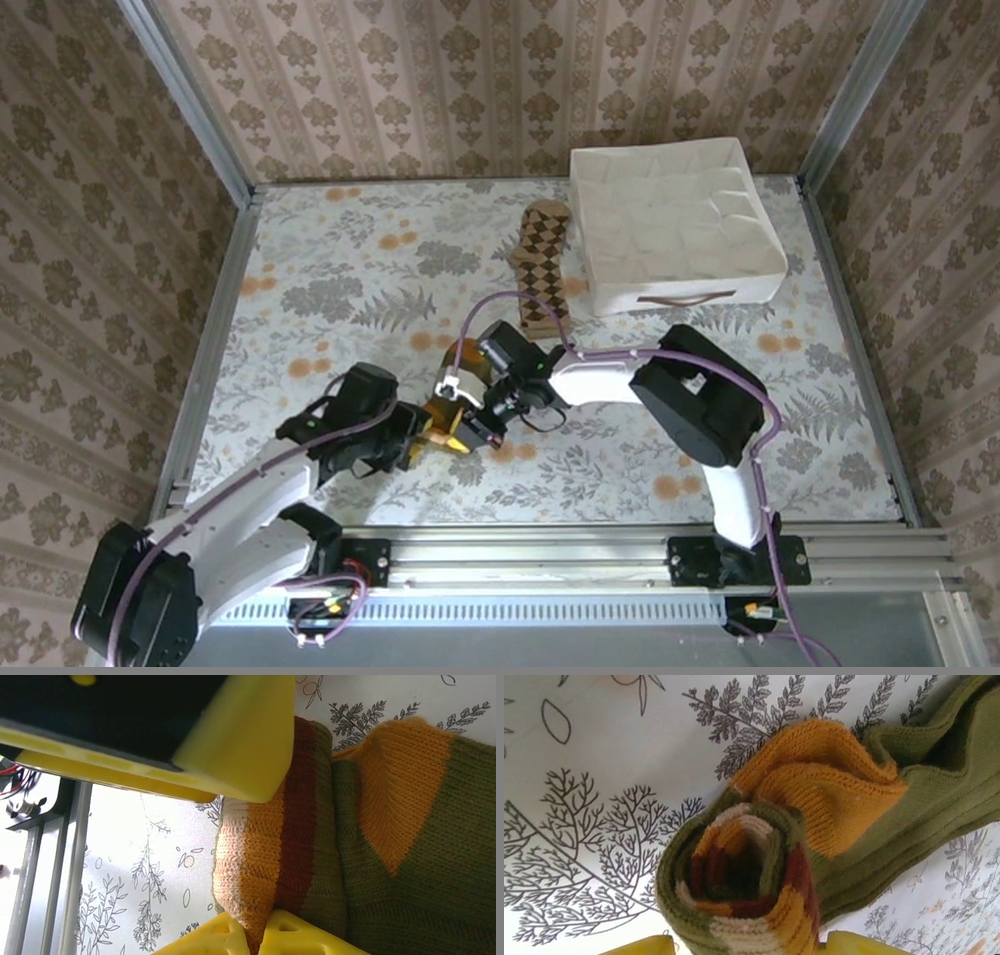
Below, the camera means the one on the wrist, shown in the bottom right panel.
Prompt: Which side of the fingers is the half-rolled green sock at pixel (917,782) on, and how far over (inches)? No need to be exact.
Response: right: 2 inches

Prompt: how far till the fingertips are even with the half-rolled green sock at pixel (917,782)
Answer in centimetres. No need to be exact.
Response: 5 centimetres

